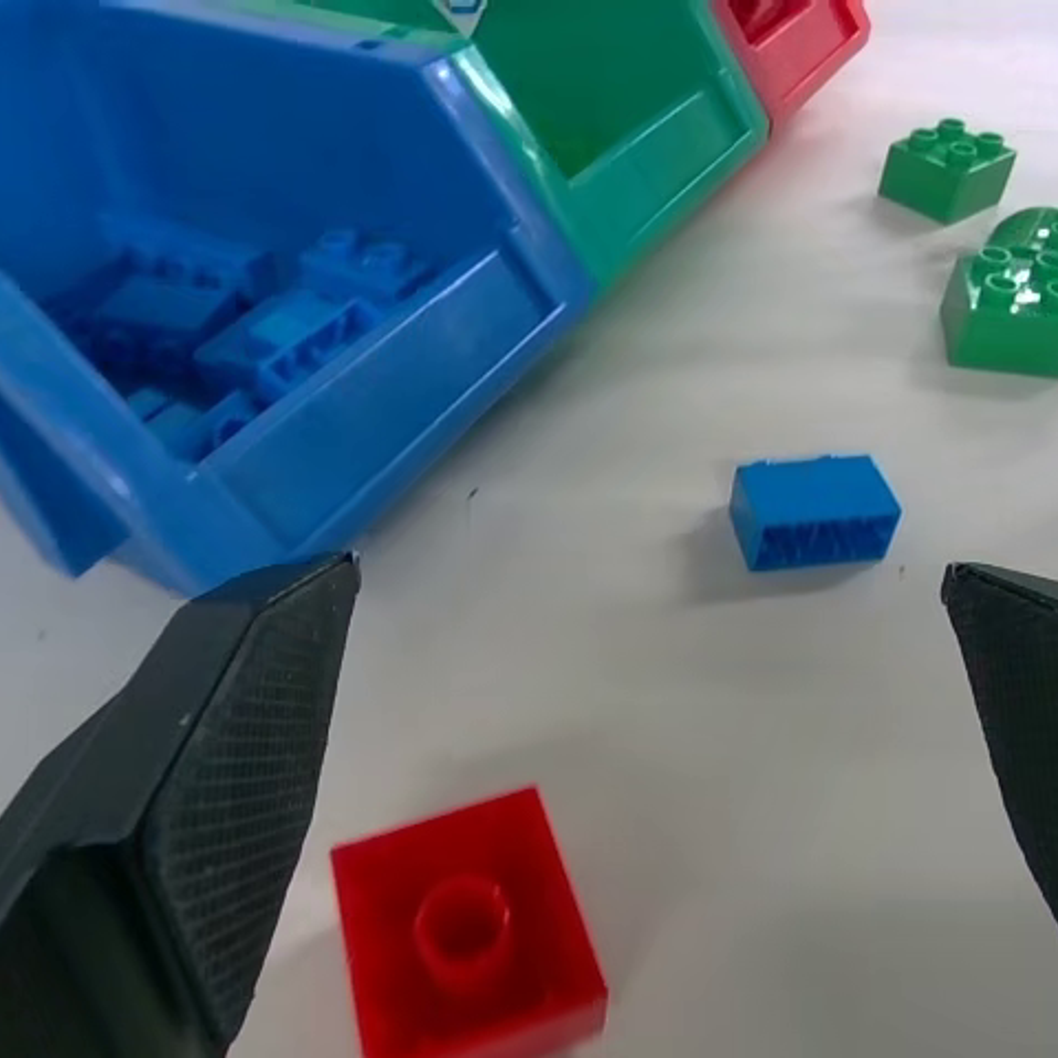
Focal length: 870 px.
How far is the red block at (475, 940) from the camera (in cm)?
12.1
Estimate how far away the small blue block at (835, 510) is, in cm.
19.0
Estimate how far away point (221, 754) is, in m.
0.066
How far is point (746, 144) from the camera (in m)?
0.287
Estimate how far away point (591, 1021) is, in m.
0.121
